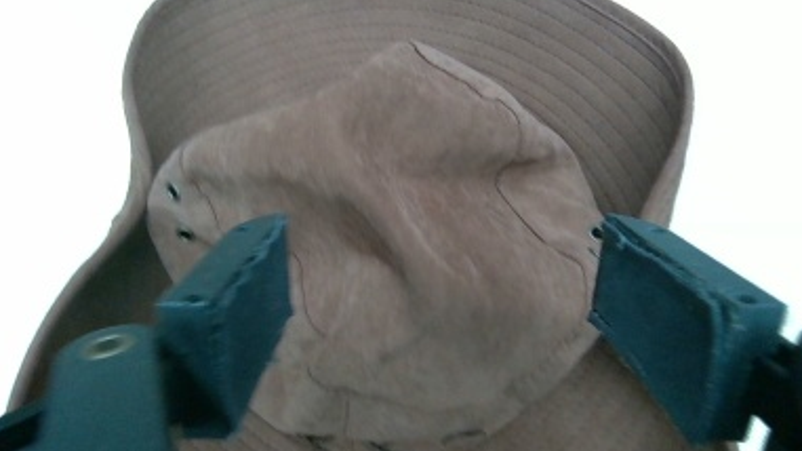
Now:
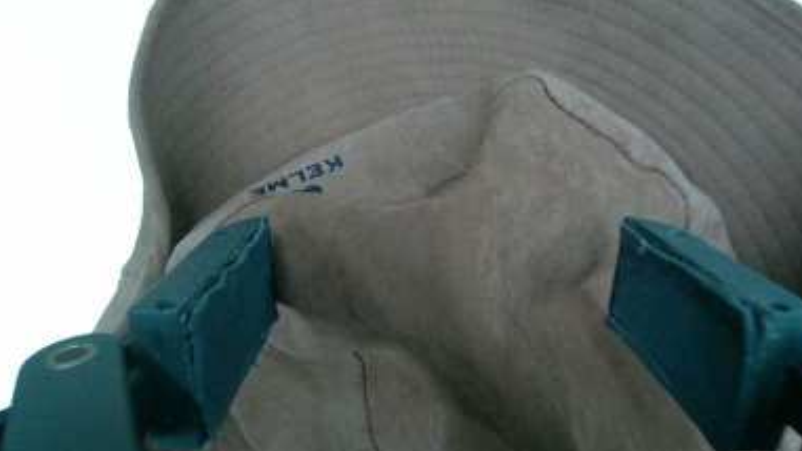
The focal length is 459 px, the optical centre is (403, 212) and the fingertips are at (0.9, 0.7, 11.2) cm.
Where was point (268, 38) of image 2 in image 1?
[231, 49]
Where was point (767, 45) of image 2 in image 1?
[603, 35]
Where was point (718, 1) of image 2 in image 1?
[565, 6]
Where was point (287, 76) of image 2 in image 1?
[247, 77]
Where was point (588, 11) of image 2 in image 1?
[474, 19]
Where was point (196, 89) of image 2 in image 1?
[175, 86]
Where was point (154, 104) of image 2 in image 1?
[141, 92]
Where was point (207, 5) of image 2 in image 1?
[183, 23]
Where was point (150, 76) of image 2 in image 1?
[138, 70]
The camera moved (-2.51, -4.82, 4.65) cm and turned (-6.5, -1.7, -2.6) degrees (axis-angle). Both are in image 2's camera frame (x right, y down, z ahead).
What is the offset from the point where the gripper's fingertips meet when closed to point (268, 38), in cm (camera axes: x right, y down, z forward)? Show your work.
Same point in image 1: (231, 49)
Lens distortion: small
Corrected for the turn = (231, 49) rotated by (6.5, 1.7, 2.6) degrees = (247, -18)
Disparity in y = -18 - 38 = -56 px
Pixels from centre = -18 - 212 = -230 px
Depth = (focal length * move down - pixels from centre * move ahead) / disparity = (459 * (-4.82) - (-230) * 4.65) / (-56) = (-2212.38 - (-1069.5)) / (-56) = -1142.88 / (-56) = 20.4 cm
Right of the camera = (x - centre x) * depth / focal length = (268 - 403) * 20.4 / 459 = -6.0 cm
Down from the camera = (y - centre y) * depth / focal length = (38 - 212) * 20.4 / 459 = -7.7 cm
From the fingertips = (right, down, depth) - fingertips = (-6.0, -7.7, 20.4) - (0.9, 0.7, 11.2) = (-6.9, -8.4, 9.2) cm
Between the fingers? no
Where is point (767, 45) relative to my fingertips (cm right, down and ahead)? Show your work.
Same point in image 1: (603, 35)
Lens distortion: small
Corrected for the turn = (603, 35) rotated by (6.5, 1.7, 2.6) degrees = (640, -20)
Disparity in x = 640 - 767 = -127 px
Pixels from centre = 640 - 403 = 237 px
Depth = (focal length * move right - pixels from centre * move ahead) / disparity = (459 * (-2.51) - 237 * 4.65) / (-127) = (-1152.09 - 1102.05) / (-127) = -2254.14 / (-127) = 17.7 cm
Right of the camera: about 14.2 cm
Down from the camera: about -6.5 cm
From the fingertips = (right, down, depth) - fingertips = (14.2, -6.5, 17.7) - (0.9, 0.7, 11.2) = (13.3, -7.2, 6.5) cm
Between the fingers? no
